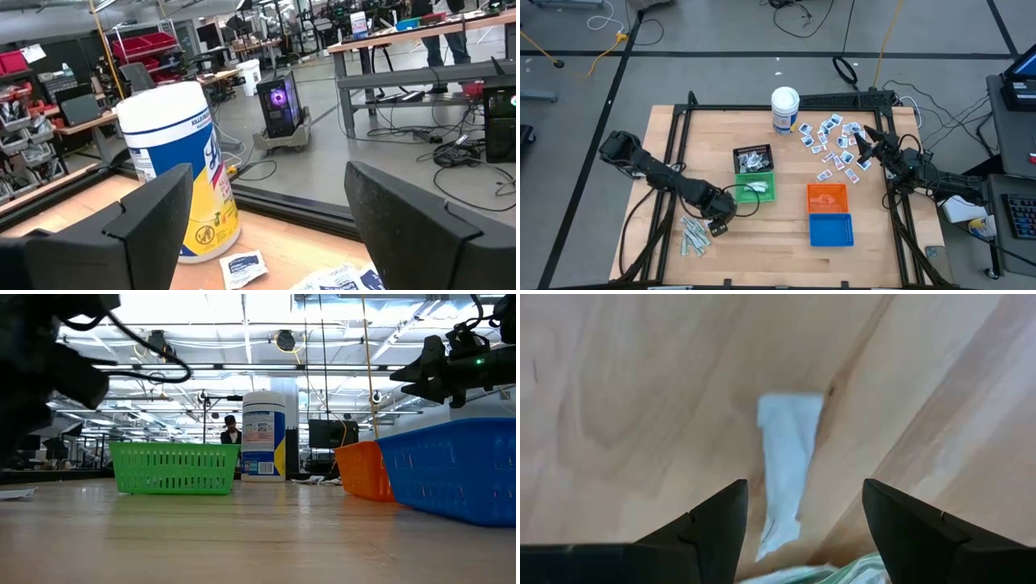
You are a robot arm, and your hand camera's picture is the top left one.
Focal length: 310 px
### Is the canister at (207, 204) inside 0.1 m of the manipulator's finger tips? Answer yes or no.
no

